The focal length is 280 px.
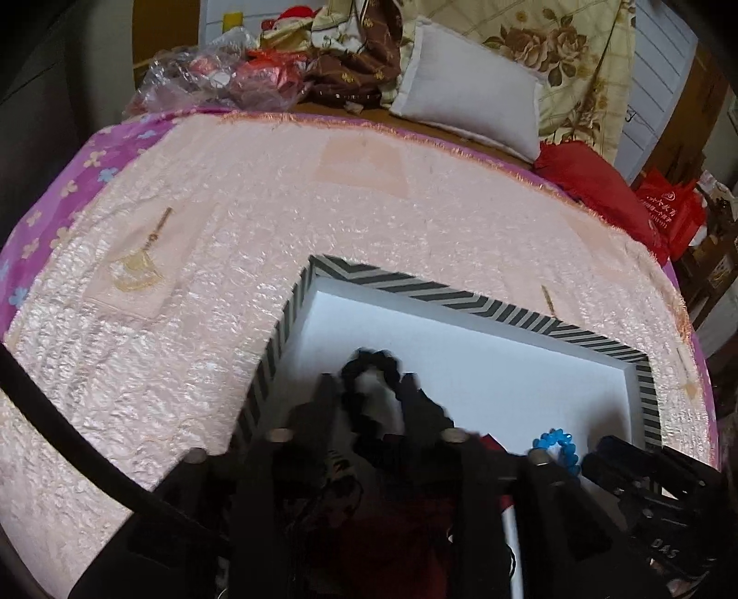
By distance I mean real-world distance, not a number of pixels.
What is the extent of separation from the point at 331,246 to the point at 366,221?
0.048 meters

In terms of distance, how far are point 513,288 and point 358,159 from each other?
234 millimetres

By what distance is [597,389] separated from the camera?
0.187 m

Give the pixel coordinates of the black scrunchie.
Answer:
[369, 363]

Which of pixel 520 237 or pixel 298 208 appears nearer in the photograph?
pixel 298 208

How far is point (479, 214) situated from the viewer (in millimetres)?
296

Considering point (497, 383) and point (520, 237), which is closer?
point (497, 383)

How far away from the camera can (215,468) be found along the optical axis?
0.205 feet

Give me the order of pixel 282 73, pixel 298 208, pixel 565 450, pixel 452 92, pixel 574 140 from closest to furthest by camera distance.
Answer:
pixel 565 450 < pixel 298 208 < pixel 282 73 < pixel 452 92 < pixel 574 140

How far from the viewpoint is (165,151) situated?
0.885 feet

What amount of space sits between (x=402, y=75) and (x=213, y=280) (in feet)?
2.216

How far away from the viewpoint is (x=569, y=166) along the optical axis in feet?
1.551

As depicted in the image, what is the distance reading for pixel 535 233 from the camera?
0.301 meters

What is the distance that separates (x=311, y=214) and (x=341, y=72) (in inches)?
19.49

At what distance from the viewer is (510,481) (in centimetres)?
6.1

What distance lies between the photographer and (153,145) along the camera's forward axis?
0.896 feet

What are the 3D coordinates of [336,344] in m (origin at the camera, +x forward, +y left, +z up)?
(0.175, 0.020, -0.022)

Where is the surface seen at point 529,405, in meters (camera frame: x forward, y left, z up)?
(0.171, -0.114, -0.069)
